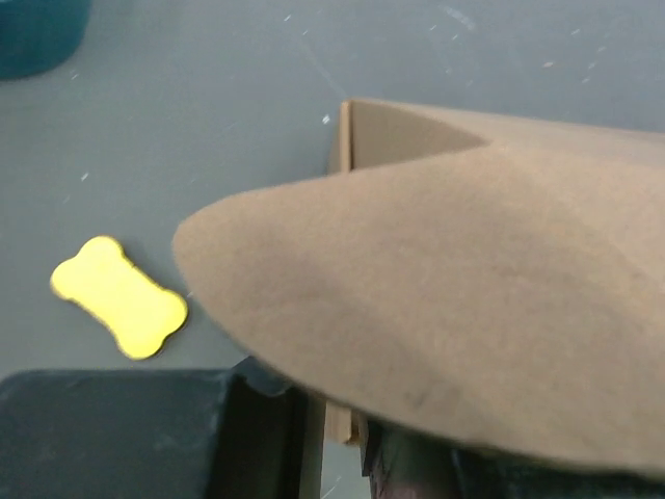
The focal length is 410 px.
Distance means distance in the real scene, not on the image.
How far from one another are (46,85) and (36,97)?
1.1 cm

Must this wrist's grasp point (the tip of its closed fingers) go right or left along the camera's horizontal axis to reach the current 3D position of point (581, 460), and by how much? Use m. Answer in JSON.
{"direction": "right", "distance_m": 0.017}

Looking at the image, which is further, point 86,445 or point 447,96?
point 447,96

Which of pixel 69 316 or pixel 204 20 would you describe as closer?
pixel 69 316

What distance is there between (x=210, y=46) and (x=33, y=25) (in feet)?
0.37

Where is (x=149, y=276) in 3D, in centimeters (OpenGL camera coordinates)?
(-11.3, -1.5, -24.1)

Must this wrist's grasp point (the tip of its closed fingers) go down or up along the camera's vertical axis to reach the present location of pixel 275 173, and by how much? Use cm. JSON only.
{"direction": "up", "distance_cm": 7.2}

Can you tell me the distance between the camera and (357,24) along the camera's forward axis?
34.9 centimetres

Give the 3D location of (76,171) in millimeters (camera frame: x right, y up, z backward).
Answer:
(-169, 51, -260)

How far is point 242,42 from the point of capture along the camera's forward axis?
322 mm

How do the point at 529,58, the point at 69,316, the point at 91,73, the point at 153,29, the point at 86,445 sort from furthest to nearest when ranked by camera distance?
the point at 529,58 → the point at 153,29 → the point at 91,73 → the point at 69,316 → the point at 86,445

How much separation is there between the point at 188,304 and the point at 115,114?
14.8cm

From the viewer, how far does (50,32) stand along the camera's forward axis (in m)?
0.27

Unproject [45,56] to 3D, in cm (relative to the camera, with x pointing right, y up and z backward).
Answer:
(-20.3, 13.4, -27.8)

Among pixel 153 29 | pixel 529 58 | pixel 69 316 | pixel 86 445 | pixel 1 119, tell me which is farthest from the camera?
pixel 529 58

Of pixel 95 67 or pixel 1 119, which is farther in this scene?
pixel 95 67

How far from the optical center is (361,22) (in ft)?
1.15

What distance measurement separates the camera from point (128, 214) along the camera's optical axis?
0.25 m

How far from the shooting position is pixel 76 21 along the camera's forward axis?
0.974ft

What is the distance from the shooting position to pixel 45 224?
0.24 meters

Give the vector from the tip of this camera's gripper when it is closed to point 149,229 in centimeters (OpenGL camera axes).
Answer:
(-11.9, 3.2, -10.3)

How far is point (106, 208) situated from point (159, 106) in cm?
8.5

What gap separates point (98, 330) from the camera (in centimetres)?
22.6

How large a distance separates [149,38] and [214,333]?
0.772 feet

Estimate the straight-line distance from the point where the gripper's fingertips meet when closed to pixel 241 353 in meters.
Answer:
0.11

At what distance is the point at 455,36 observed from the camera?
36.2 centimetres

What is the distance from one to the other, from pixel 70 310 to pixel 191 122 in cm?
14.6
